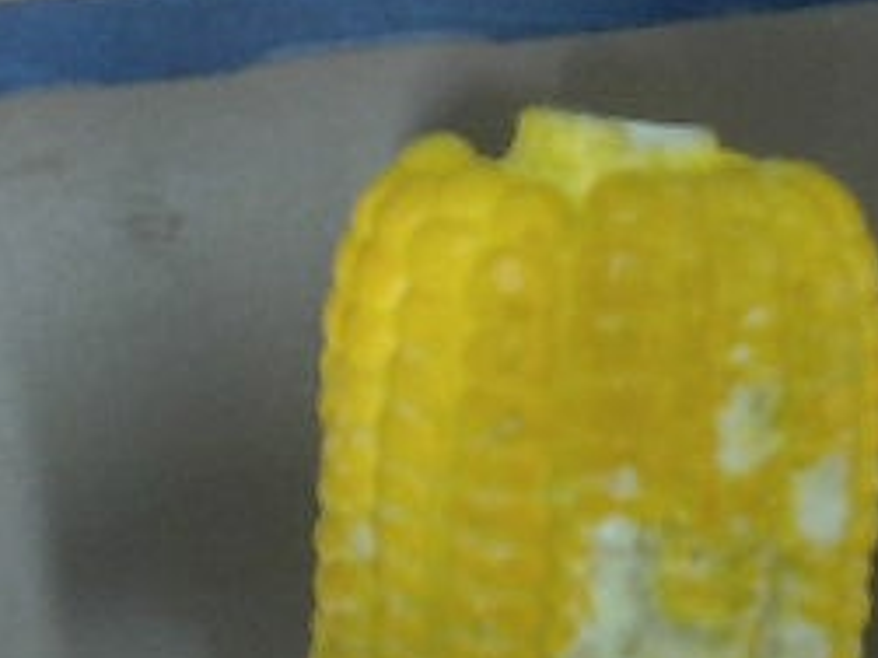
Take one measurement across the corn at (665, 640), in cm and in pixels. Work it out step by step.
Actual size ≈ 4.9 cm
Endpoints: (317, 628), (859, 648)
Size in the image = √((859 - 317)² + (648 - 628)²) = 542 px
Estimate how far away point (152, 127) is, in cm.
16.8
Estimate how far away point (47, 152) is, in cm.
16.9
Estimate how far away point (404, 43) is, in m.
0.167
